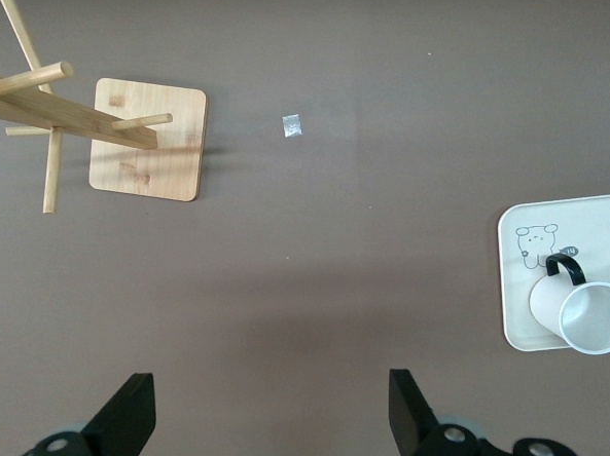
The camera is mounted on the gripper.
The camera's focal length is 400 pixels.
Prompt: Locate the cup and estimate the distance from the camera (inches).
Response: (576, 313), 22.5 in

Prompt: Point to the small scrap, then give the depth in inches.
Response: (292, 127), 22.5 in

Prompt: Do you see a rack anywhere? Write 1 for yes and 0 for no.
Response: 1

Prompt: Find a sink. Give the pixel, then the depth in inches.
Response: There isn't a sink in this view.

